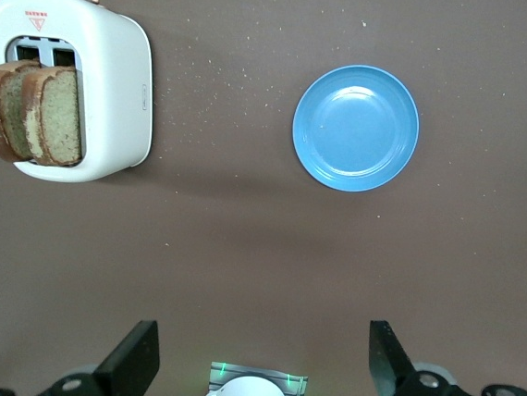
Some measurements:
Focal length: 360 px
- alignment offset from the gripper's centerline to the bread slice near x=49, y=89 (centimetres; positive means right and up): -24.0, 15.2
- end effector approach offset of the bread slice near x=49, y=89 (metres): 0.221
